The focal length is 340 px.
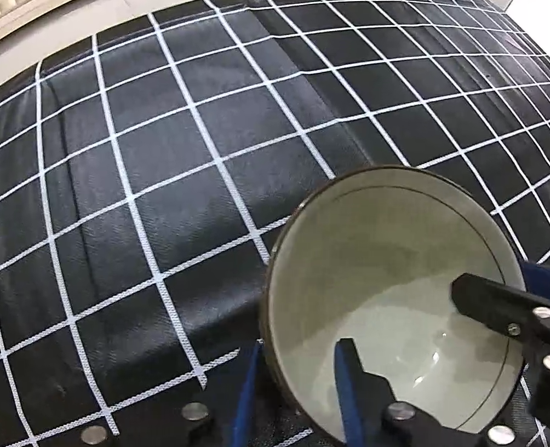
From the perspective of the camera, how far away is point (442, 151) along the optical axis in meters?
0.20

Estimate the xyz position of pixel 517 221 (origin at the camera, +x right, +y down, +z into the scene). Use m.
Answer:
(0.162, -0.006, 0.183)

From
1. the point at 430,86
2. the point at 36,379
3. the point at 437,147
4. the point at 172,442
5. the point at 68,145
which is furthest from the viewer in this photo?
the point at 430,86

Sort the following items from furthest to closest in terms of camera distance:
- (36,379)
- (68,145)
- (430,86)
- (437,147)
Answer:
(430,86)
(437,147)
(68,145)
(36,379)

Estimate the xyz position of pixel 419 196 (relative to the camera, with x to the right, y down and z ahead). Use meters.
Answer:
(0.056, -0.011, 0.122)

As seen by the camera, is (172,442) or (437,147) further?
(437,147)

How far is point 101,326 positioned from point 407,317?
0.452 feet

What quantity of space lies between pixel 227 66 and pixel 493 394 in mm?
233

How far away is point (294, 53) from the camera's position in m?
0.22

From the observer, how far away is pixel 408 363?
0.12 meters

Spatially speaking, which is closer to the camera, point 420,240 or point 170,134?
point 420,240

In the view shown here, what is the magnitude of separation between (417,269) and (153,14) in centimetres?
27.6

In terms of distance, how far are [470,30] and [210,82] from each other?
297mm

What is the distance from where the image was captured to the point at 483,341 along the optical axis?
11.2cm

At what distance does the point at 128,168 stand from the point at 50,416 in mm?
135

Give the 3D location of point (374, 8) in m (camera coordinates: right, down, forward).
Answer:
(0.091, -0.210, 0.266)

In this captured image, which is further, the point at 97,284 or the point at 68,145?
the point at 68,145

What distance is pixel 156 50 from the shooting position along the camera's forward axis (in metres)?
0.21

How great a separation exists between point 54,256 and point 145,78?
5.01 inches

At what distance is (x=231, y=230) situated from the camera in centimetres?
16.1

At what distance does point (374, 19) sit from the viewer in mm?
255

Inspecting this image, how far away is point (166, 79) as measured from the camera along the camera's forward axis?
199mm

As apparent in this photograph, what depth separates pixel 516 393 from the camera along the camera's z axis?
0.448 ft
